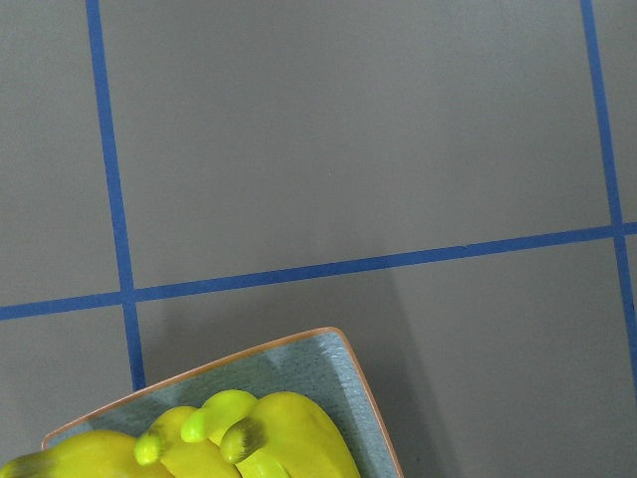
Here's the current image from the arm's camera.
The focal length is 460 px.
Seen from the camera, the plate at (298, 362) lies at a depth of 31.5 centimetres.
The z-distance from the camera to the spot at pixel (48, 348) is 35.7 centimetres.
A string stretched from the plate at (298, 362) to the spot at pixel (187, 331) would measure 10.3 centimetres.
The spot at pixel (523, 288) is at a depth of 38.8 centimetres.
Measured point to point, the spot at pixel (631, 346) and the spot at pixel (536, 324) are 8.7 centimetres apart.
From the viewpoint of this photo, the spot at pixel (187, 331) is 36.6 centimetres away.
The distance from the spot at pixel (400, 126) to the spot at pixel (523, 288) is 16.9 centimetres.
